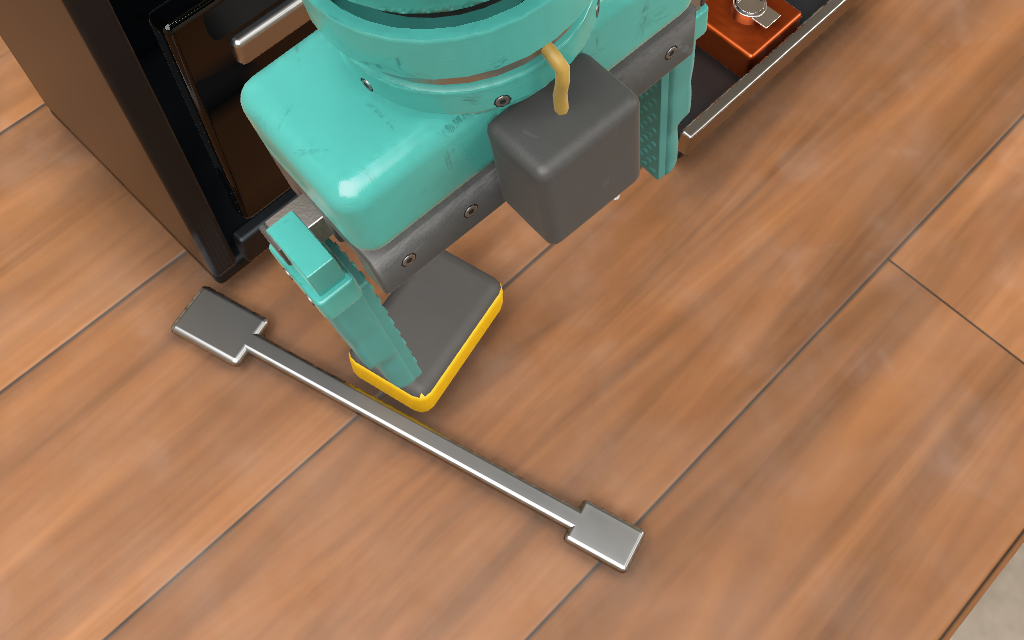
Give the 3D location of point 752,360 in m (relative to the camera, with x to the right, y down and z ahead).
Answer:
(0.129, 0.022, 0.524)

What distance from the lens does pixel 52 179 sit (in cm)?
56.2

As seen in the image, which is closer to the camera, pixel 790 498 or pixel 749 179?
pixel 790 498

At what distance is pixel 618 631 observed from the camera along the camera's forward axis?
0.46 m

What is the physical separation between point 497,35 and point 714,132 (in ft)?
1.37

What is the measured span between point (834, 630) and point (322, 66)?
37.2cm

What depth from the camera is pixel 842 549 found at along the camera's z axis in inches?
18.98

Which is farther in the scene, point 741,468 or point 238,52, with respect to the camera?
point 741,468

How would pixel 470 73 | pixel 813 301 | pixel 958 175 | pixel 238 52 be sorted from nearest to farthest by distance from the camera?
pixel 470 73 < pixel 238 52 < pixel 813 301 < pixel 958 175

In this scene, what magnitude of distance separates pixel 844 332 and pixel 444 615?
261 millimetres

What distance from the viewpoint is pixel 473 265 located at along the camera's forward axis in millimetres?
545

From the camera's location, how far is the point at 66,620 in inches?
18.10

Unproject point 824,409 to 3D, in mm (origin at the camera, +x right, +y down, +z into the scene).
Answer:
(165, 47, 513)

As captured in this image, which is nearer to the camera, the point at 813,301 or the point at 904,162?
the point at 813,301

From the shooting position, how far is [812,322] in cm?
53.4

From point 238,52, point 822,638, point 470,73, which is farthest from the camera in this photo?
point 822,638

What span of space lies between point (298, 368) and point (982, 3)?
49.4cm

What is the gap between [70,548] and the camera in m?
0.47

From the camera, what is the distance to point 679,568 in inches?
18.76

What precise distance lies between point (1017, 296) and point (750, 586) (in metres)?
0.23

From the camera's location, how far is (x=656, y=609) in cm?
46.8

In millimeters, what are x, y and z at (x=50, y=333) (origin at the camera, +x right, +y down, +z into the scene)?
(-247, 7, 521)

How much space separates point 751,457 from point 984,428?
12.6cm
